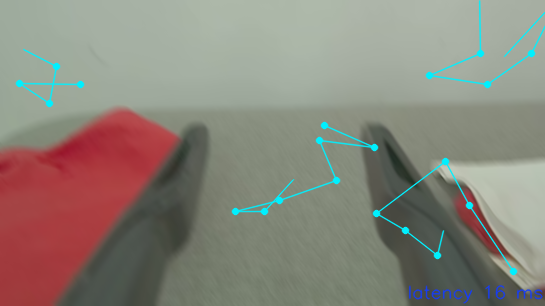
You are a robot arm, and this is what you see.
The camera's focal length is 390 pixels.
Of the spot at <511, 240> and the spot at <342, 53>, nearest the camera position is the spot at <511, 240>.
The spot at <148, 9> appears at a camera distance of 54 centimeters.
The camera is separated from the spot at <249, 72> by 60 centimeters.
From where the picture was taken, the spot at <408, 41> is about 58 centimeters away.
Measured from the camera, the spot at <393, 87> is 62 centimeters away.
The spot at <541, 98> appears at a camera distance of 64 centimeters.
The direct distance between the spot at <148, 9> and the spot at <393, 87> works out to 39 centimeters.
